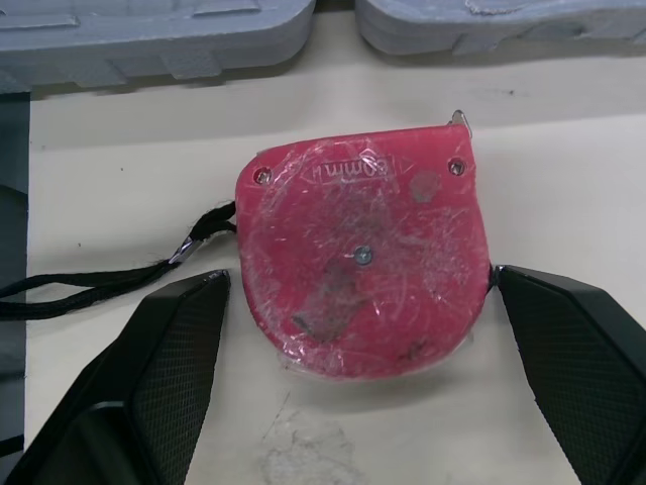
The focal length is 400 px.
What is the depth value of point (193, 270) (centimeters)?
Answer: 10.6 centimeters
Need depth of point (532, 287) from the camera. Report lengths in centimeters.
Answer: 8.3 centimeters
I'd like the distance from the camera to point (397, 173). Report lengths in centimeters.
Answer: 9.1 centimeters
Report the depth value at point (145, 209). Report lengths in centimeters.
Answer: 10.9 centimeters
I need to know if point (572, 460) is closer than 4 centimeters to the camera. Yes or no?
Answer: no
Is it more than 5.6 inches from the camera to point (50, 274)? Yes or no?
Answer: no
